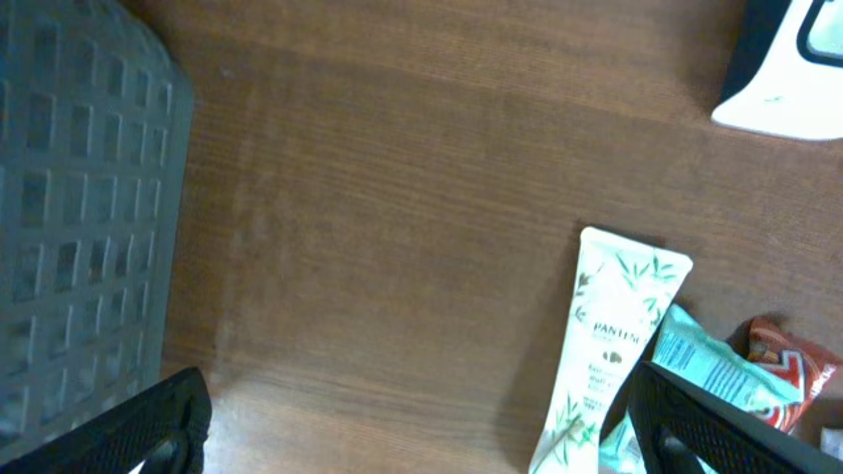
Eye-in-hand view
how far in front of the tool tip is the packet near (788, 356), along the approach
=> 156 mm
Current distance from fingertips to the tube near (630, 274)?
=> 249 mm
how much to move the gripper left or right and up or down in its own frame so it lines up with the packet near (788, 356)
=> right by 253 mm, then down by 130 mm
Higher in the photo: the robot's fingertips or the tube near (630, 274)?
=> the tube near (630, 274)
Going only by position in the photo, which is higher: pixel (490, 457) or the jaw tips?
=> the jaw tips
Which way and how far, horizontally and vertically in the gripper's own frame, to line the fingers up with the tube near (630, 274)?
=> right by 145 mm, then down by 81 mm
